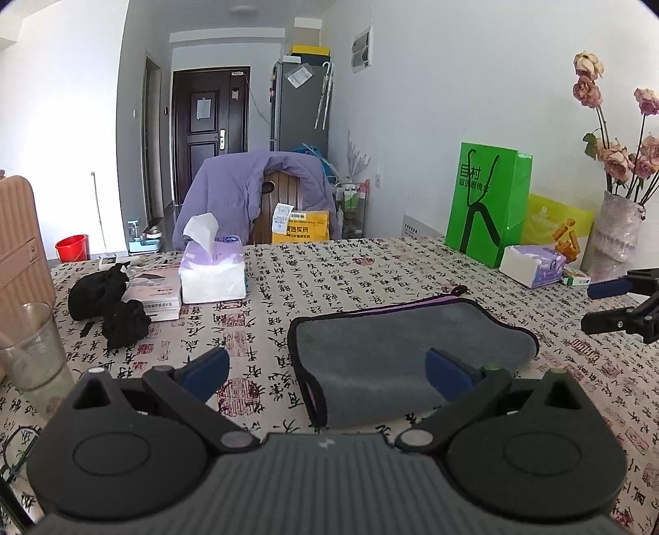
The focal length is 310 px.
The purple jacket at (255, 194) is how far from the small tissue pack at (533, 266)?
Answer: It's about 84.9 centimeters.
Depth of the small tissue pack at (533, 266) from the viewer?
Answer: Approximately 52.4 centimeters.
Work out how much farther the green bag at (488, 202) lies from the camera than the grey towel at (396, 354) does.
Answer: Approximately 27.5 centimeters.
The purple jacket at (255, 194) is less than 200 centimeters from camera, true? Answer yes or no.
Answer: yes
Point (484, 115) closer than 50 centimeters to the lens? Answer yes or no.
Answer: no
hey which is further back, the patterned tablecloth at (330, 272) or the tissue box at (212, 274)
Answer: Looks like the patterned tablecloth.
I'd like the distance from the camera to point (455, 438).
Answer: Point (455, 438) sits about 5.5 centimeters away.
